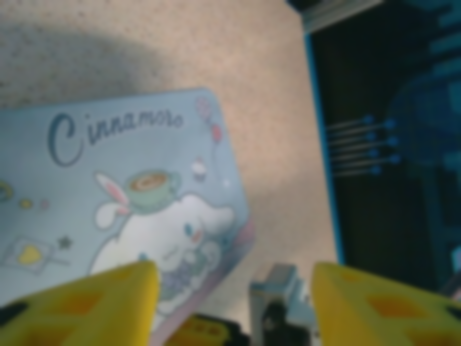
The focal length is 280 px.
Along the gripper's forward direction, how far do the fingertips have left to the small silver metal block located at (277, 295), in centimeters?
3.7

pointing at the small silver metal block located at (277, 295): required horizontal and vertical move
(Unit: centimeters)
right: 2.3, then down: 5.4

